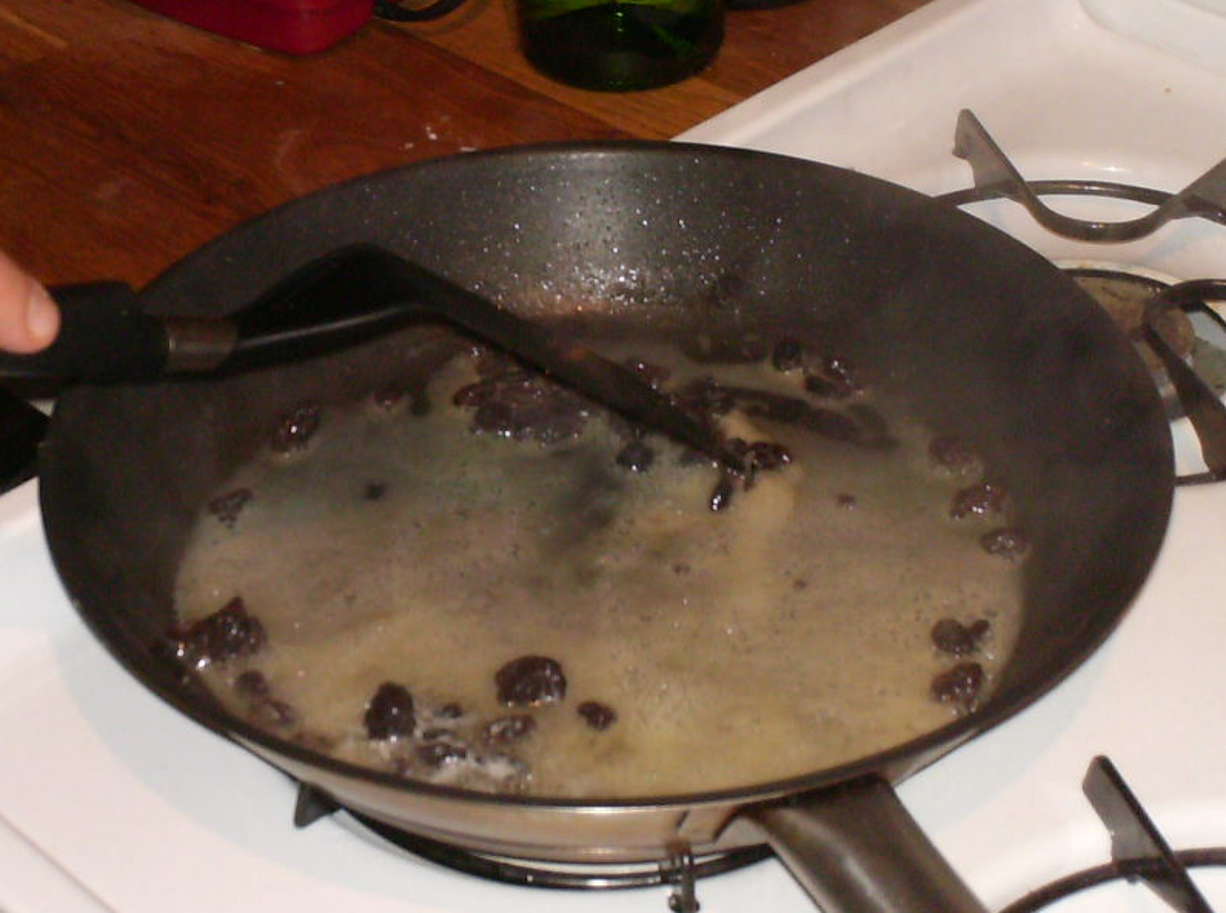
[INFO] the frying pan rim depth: 51.0 cm
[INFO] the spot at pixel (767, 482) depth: 70.4 cm
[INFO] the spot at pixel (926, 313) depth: 73.8 cm
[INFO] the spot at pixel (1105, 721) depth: 61.9 cm
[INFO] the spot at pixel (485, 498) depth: 70.2 cm
